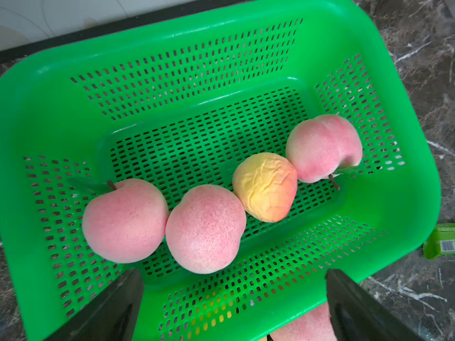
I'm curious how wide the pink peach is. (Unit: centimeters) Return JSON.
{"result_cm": 7.1}
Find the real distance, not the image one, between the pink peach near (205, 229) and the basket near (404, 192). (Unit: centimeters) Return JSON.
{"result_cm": 21.7}
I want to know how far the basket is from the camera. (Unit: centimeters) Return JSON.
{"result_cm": 20.9}
